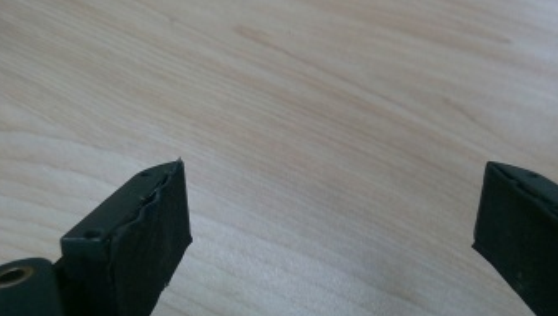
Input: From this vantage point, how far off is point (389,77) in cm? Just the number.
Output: 18.2
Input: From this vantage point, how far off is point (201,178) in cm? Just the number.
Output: 15.7
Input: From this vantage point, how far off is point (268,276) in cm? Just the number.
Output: 13.7
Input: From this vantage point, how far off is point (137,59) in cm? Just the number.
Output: 19.1
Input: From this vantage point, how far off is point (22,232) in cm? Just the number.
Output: 14.8
